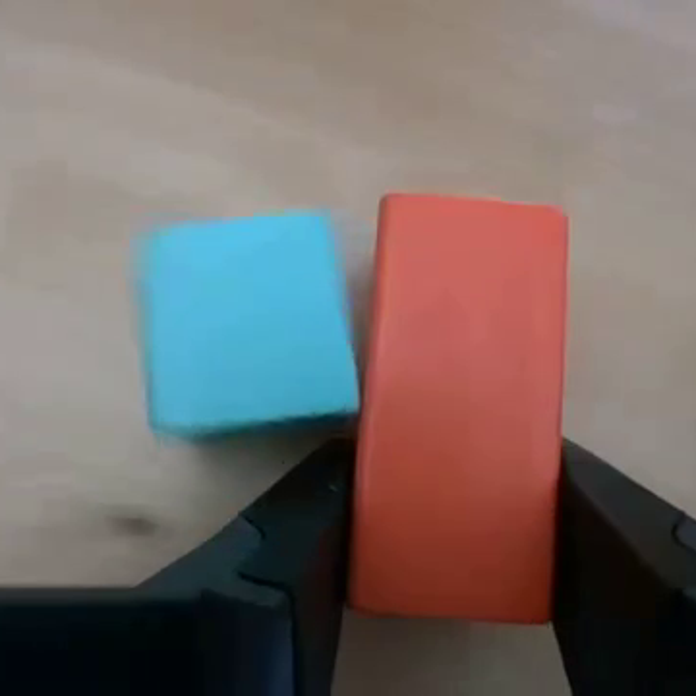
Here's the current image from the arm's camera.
distance camera to the light blue cube located at [242, 289] = 8.5cm.
the orange block located at [461, 414] measured width = 2.8cm.
gripper opening for the light blue cube located at [242, 289] = 2.7cm.
est. length of the orange block located at [461, 414] = 6.0cm.
distance from camera to the orange block located at [461, 414] = 8.8cm.
